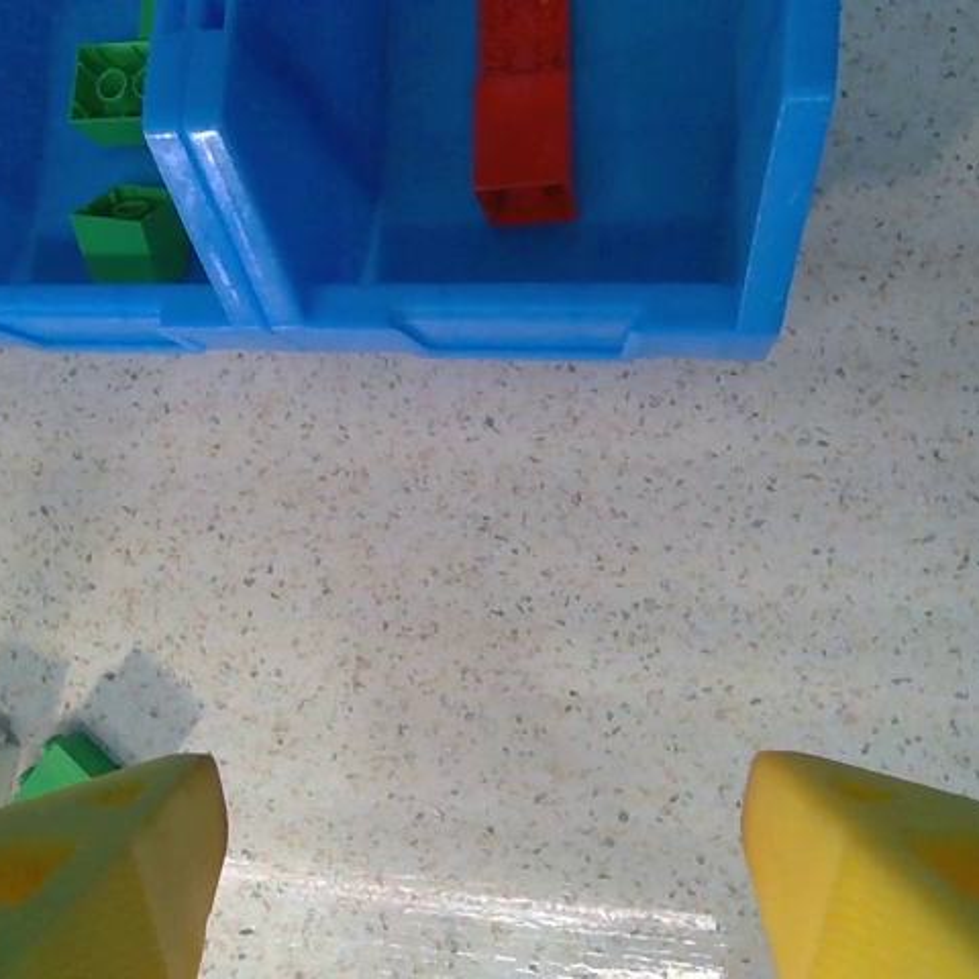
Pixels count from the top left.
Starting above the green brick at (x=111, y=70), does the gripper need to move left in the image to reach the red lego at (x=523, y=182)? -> no
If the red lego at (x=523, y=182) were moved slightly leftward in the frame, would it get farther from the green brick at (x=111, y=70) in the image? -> no
